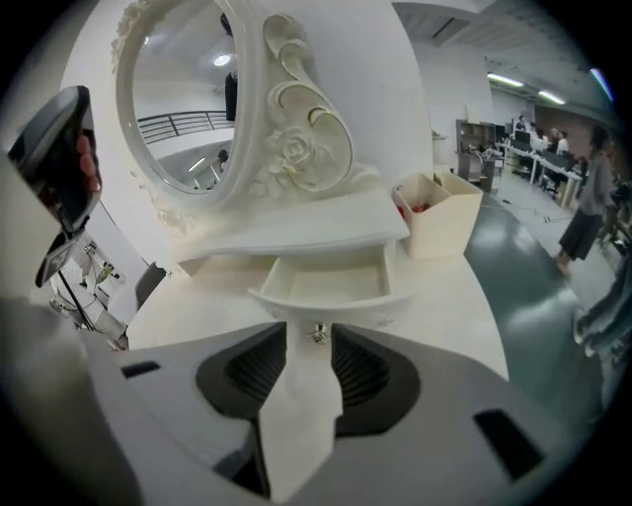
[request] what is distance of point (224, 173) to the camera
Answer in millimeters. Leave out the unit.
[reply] 266
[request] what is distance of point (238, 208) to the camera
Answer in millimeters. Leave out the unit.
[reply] 323
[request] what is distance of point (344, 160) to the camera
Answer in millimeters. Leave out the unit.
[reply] 226
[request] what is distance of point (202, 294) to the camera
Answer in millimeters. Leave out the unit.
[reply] 366
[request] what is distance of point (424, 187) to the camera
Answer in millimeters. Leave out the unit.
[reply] 247
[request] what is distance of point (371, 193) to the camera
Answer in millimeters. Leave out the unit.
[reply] 246
